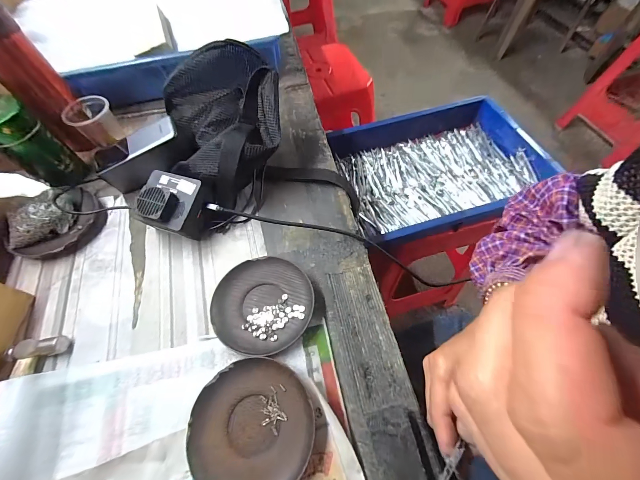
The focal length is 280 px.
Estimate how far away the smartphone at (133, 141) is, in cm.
40.6
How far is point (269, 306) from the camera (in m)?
0.32
